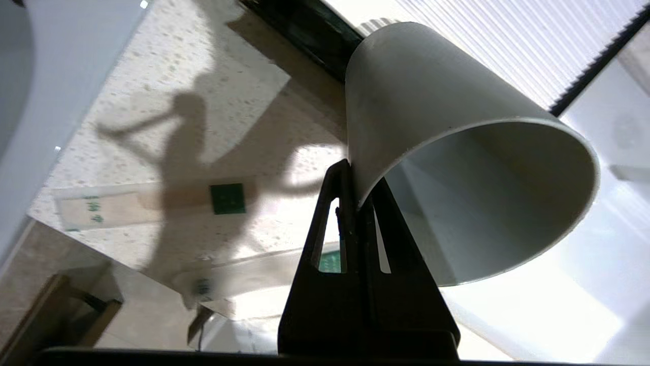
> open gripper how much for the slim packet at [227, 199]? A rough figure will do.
3 centimeters.
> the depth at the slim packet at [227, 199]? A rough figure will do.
29 centimeters.
